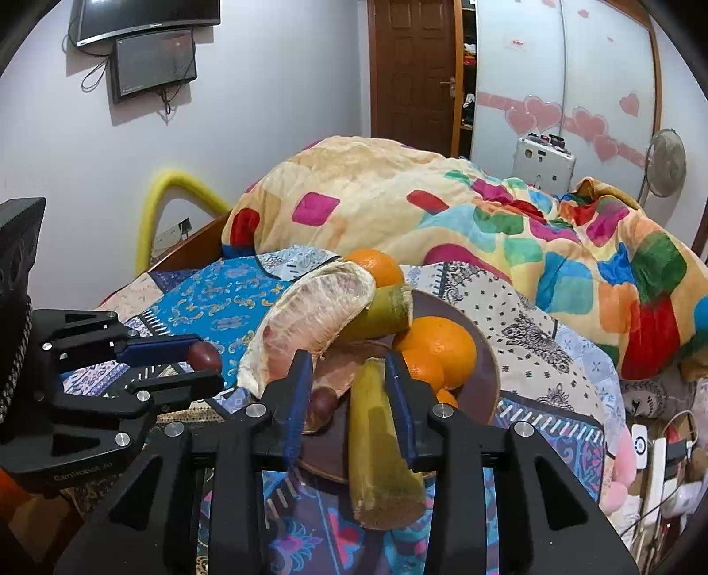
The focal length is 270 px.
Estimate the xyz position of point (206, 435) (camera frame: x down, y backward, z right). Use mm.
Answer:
(43, -68, -43)

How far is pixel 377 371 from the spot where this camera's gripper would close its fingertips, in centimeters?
4.9

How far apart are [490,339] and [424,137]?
244.5cm

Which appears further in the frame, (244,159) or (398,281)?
(244,159)

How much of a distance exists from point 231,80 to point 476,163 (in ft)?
5.325

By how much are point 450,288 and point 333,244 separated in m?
0.229

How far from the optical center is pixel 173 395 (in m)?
0.109

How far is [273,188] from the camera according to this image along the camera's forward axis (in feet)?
2.078

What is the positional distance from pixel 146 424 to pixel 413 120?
8.823 ft

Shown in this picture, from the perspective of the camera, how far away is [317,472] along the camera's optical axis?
134mm

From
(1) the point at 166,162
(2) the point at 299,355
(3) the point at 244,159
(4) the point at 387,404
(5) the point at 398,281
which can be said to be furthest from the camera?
(3) the point at 244,159

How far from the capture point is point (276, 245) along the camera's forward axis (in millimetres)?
568

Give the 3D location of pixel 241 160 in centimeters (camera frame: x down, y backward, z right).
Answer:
(-74.7, -133.1, -58.4)

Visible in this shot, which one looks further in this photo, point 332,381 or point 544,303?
point 544,303

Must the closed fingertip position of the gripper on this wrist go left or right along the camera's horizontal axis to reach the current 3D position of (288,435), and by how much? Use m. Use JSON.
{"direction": "left", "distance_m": 0.018}

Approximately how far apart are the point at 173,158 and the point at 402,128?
6.683ft

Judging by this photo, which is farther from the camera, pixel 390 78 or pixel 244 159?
pixel 390 78

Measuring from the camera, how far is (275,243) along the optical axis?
572 mm

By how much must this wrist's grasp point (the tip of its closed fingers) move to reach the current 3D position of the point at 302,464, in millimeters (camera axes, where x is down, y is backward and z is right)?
(65, -9, -27)

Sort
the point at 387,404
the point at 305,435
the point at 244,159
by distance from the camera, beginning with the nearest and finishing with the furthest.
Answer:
the point at 387,404
the point at 305,435
the point at 244,159

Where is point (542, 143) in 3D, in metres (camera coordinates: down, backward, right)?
(-0.859, -1.080, 1.122)

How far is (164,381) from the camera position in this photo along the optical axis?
0.110 metres

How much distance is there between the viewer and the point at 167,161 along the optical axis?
0.938m

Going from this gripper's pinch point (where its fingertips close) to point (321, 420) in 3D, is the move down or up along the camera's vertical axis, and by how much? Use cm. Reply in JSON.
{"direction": "down", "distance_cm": 4.7}

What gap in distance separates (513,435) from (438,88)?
2619 mm

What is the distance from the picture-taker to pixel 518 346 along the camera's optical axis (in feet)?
0.771

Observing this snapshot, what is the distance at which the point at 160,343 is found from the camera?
0.438 ft
